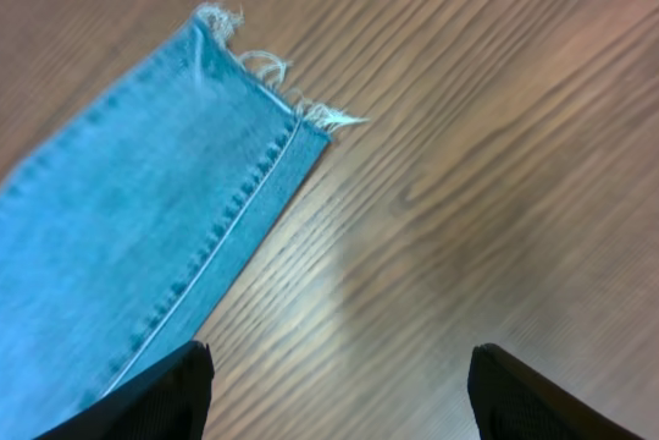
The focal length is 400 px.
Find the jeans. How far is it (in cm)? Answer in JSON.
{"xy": [105, 248], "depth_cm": 25.9}
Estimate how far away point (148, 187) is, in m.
0.255
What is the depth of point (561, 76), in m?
0.238
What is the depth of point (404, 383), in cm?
24.6
